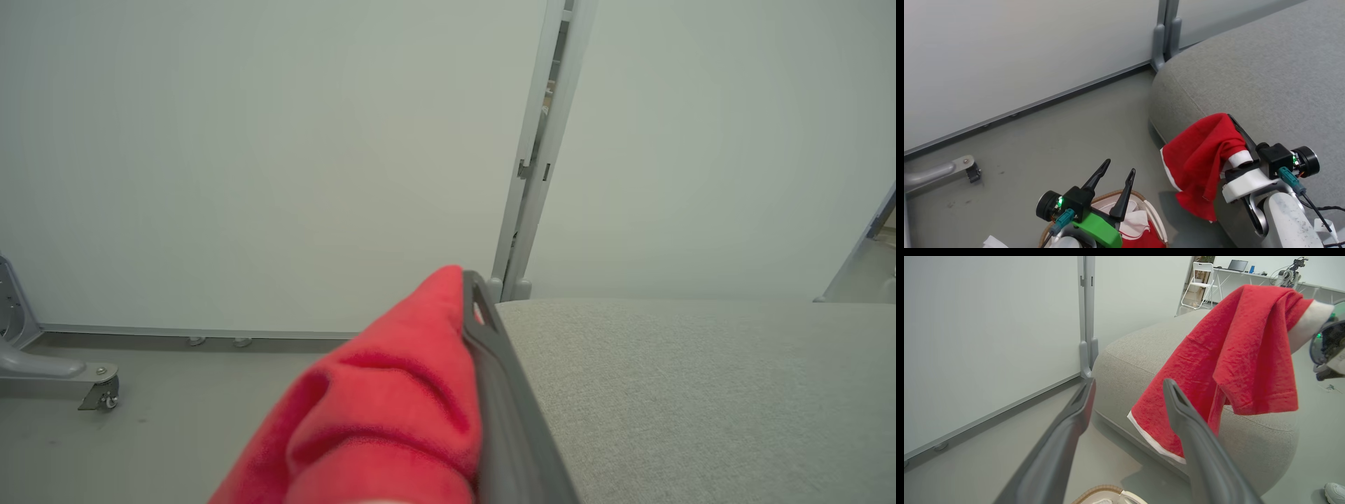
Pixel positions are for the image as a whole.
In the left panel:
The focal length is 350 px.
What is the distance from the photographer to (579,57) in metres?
0.59

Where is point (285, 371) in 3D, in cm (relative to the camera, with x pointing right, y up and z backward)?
(-35.5, -26.3, -74.0)

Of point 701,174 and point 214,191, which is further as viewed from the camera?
point 701,174

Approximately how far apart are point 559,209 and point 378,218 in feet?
1.20

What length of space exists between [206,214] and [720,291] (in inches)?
46.09

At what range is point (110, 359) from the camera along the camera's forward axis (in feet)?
2.29

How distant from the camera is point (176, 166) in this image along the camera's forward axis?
572mm

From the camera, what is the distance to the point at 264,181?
1.985ft

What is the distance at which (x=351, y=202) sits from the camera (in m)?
0.65

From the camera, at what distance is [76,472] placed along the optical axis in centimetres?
49.4

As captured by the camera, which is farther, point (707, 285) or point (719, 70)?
point (707, 285)

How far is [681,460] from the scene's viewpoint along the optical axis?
0.26m

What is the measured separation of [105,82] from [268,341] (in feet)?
1.92

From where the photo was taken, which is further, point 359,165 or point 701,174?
point 701,174

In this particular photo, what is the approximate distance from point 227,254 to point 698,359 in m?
0.76

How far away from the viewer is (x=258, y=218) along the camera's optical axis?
0.63 metres

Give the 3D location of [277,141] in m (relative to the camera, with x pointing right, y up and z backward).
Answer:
(-0.289, 0.188, -0.580)
